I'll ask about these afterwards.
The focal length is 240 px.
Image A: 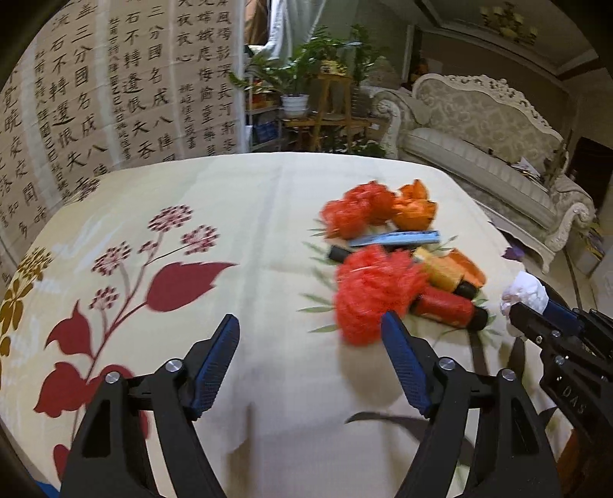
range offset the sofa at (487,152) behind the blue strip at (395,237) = 100.7 cm
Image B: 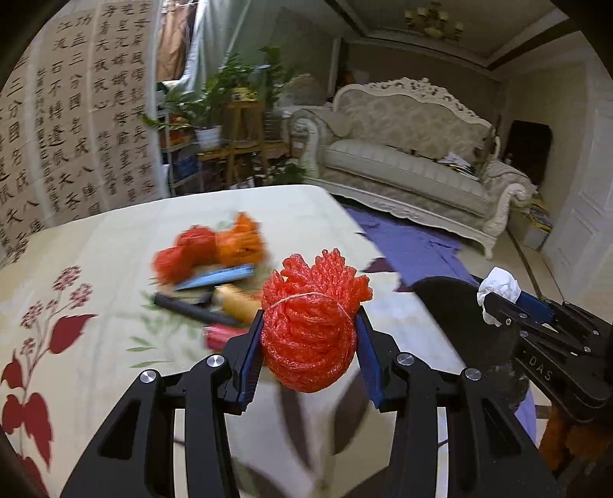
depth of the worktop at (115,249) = 25.7 cm
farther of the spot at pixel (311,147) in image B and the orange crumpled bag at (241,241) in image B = the spot at pixel (311,147) in image B
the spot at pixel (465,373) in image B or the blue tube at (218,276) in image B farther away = the blue tube at (218,276) in image B
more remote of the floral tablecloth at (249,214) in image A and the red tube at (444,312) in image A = the floral tablecloth
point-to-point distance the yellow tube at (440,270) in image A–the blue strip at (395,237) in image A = 5.3 cm
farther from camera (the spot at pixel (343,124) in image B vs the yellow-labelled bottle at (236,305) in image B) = the spot at pixel (343,124) in image B
